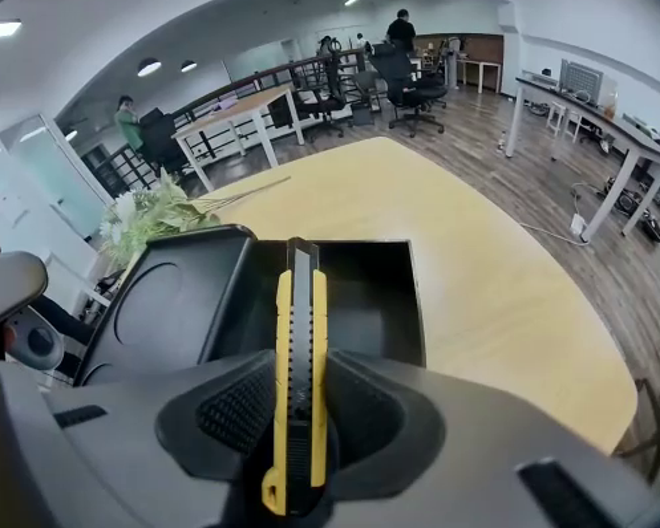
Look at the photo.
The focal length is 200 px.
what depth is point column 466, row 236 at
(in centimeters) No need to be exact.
Around 21 centimeters
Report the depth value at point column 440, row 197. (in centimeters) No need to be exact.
Around 25 centimeters
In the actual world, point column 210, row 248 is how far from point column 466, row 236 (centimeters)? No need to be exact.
Around 26 centimeters
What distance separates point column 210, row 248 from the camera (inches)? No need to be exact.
Around 6 inches
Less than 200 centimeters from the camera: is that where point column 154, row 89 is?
No
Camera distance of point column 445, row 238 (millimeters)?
Around 210 millimeters
